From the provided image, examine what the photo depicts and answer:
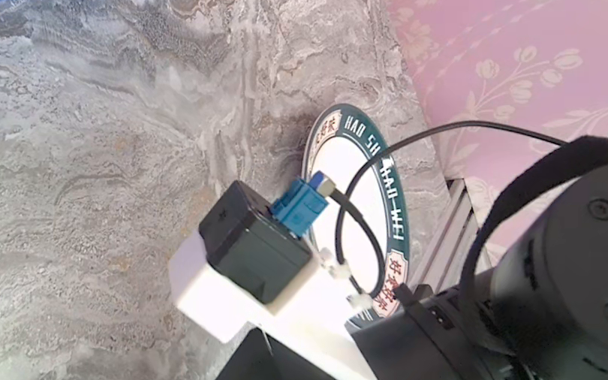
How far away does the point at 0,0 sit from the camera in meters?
0.216

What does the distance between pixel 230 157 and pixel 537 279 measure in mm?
217

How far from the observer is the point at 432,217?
0.658m

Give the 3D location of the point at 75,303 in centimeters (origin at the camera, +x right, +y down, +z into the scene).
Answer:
(-11.4, 5.4, 23.5)

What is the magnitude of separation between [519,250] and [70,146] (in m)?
0.198

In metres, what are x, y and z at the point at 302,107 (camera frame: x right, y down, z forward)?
(-0.006, -0.067, 0.448)

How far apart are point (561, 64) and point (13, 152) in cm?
62.5

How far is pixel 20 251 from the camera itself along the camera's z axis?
0.695 ft

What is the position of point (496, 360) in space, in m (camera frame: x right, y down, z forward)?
(0.068, 0.061, 0.229)

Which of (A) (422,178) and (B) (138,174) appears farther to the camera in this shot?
(A) (422,178)

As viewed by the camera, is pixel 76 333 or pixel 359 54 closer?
pixel 76 333

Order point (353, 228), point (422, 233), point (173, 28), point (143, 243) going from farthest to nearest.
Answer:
1. point (422, 233)
2. point (353, 228)
3. point (173, 28)
4. point (143, 243)

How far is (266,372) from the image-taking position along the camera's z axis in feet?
0.793

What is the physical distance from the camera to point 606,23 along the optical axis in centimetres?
64.2

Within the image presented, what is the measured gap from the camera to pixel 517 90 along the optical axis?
2.293 ft

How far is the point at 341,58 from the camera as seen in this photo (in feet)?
1.714

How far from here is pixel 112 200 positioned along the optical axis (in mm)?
263

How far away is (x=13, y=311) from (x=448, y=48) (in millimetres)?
621

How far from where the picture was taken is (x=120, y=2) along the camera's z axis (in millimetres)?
286

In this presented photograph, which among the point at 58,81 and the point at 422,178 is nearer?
the point at 58,81

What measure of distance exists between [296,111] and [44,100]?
9.42 inches

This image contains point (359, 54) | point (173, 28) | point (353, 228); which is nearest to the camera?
point (173, 28)

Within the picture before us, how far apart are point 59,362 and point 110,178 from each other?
0.306ft
